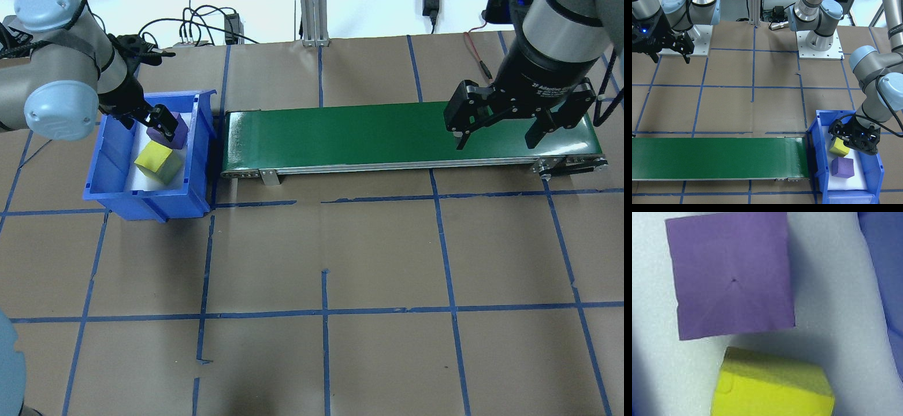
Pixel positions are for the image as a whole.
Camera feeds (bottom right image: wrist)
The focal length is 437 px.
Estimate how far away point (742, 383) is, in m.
0.213
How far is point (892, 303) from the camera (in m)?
0.249
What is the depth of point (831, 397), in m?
0.211
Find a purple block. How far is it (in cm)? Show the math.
Pixel: (728, 271)
Endpoints: (725, 212), (739, 332)
Apparent size = √((739 - 725)² + (332 - 212)²) = 121 px
True size ≈ 5.8 cm
Depth = focal length × true size / apparent size = 437 × 5.8 / 121 = 20.9 cm
